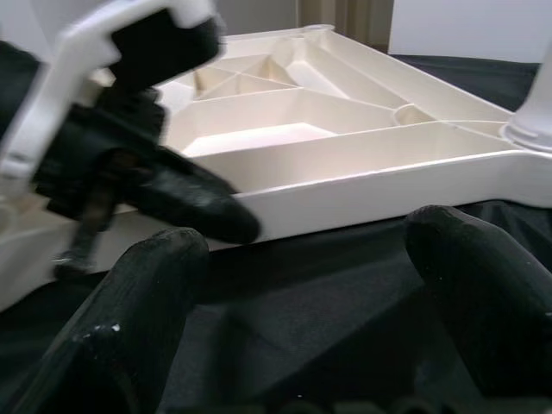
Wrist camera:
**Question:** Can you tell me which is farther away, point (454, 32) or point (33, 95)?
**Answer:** point (454, 32)

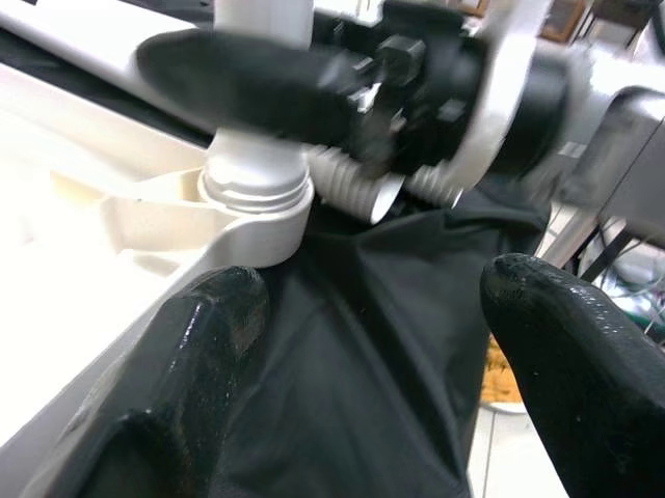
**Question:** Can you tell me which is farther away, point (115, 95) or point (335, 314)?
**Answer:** point (115, 95)

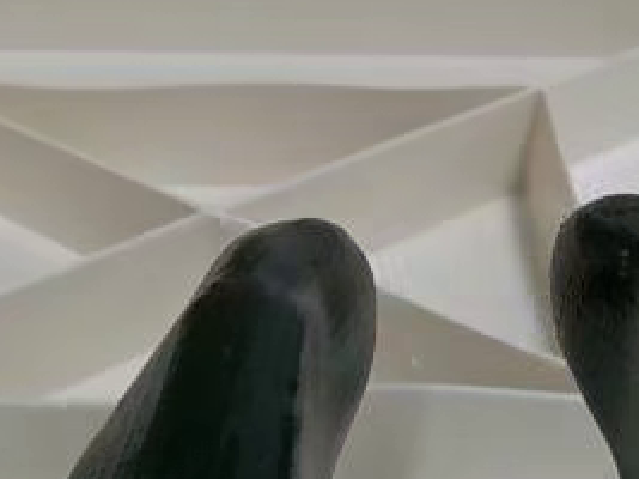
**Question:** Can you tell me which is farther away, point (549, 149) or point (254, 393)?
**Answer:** point (549, 149)

